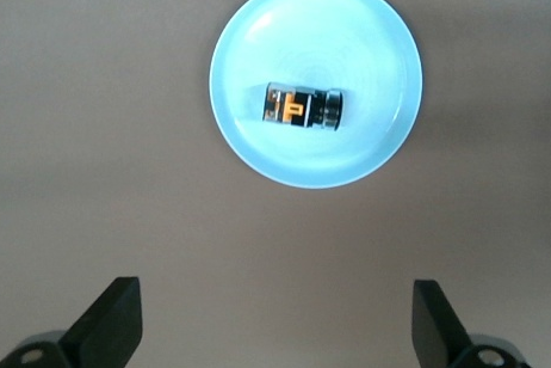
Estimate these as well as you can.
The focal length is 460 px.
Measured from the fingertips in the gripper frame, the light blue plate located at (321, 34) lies 2.4 cm right, 12.4 cm up and 25.1 cm forward.
